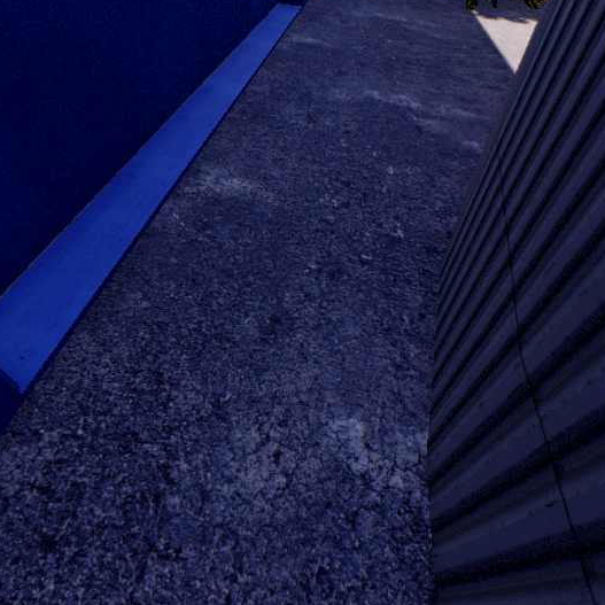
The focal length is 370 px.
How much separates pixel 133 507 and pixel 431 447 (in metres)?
1.37

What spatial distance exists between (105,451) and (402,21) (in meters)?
9.50

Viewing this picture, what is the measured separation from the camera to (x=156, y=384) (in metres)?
2.03

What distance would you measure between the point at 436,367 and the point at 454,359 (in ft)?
1.06

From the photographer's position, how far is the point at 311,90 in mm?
4853

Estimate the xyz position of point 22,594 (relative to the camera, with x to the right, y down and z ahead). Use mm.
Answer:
(-1043, 1090, 1462)

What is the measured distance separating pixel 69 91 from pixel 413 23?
788 cm

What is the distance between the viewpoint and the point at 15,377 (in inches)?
78.1

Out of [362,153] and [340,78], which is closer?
[362,153]

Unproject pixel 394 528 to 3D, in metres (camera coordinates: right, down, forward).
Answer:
(0.41, 0.99, 1.61)

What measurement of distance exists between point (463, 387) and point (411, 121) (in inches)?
155

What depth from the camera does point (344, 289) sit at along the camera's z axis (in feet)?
8.29

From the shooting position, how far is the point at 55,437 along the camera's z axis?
1.84 meters

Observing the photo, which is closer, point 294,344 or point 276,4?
point 294,344

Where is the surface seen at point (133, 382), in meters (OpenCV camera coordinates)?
(-0.89, 0.43, 2.03)

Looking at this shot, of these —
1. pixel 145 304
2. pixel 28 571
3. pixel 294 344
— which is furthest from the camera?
pixel 145 304

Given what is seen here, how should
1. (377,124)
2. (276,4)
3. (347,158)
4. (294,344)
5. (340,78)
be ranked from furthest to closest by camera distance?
1. (276,4)
2. (340,78)
3. (377,124)
4. (347,158)
5. (294,344)

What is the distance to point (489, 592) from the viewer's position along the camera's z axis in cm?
107

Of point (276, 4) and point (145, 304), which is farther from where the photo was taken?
point (276, 4)

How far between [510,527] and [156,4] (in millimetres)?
4562

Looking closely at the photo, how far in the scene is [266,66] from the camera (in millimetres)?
5358

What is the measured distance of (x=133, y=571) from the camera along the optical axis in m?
1.51

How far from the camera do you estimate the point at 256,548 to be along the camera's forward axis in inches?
61.5
